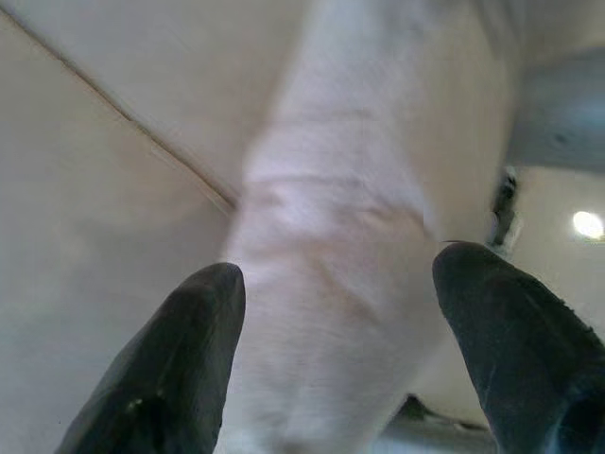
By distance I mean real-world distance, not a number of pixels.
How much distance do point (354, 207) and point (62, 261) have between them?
10.77 inches

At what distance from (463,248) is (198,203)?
0.868 feet

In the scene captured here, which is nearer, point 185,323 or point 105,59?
point 185,323

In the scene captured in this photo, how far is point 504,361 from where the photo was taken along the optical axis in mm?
72

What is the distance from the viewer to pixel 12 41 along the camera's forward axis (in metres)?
0.383

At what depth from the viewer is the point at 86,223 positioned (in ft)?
0.994

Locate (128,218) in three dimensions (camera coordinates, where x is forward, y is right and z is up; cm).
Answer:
(30.8, -14.5, 0.6)

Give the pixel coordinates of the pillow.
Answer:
(331,284)

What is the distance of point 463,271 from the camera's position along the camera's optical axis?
0.091m

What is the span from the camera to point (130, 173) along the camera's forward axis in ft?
1.069

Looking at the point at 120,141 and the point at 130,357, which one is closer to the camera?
the point at 130,357

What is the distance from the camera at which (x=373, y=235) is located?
0.107 m

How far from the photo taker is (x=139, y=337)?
0.069 m

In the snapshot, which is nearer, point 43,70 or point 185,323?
point 185,323

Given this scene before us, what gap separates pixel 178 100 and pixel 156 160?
70 mm

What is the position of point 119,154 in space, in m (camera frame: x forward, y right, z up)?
(0.334, -0.165, 0.063)

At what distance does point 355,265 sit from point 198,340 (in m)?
0.052

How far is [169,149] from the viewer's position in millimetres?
347
